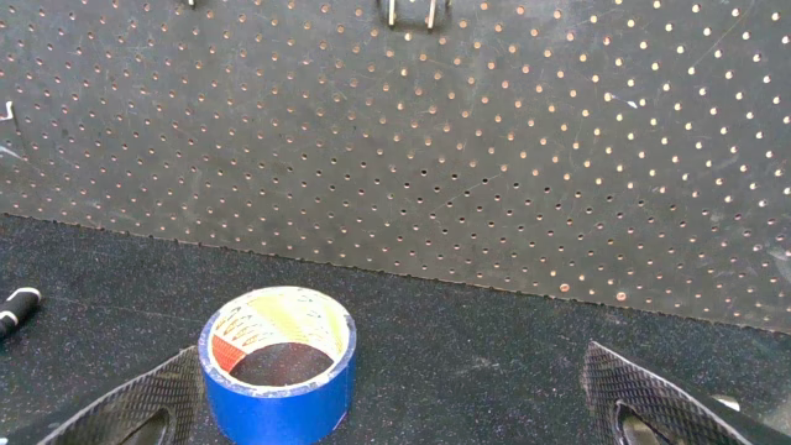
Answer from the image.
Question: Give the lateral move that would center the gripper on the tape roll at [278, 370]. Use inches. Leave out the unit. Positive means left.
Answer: 3.2

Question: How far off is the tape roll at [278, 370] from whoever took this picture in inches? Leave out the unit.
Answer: 11.0

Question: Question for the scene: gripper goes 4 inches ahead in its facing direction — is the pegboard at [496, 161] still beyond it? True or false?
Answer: True

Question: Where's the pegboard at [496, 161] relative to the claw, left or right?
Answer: right

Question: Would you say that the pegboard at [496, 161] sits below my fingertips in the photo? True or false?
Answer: False

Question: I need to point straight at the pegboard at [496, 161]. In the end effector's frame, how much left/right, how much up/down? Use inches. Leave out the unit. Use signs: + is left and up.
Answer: -3.1, -1.4

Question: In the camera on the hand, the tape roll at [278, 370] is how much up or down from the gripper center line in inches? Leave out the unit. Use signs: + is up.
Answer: -5.7

